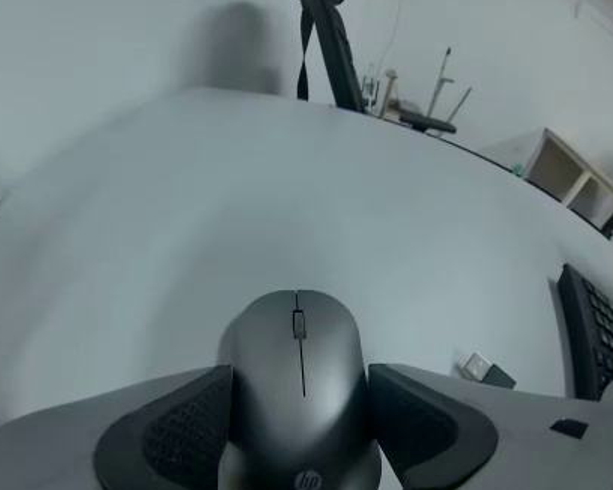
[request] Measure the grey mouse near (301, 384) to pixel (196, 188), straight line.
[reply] Between the grey mouse near (301, 384) and pixel (196, 188), the distance is 0.179 m.
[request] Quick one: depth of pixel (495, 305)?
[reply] In this image, the depth of pixel (495, 305) is roughly 0.143 m.
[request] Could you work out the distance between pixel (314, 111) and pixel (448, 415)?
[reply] Pixel (314, 111) and pixel (448, 415) sit about 0.409 m from each other.
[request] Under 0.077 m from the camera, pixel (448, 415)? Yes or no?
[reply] Yes.
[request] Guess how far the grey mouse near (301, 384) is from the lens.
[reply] In this image, the depth of the grey mouse near (301, 384) is roughly 0.079 m.
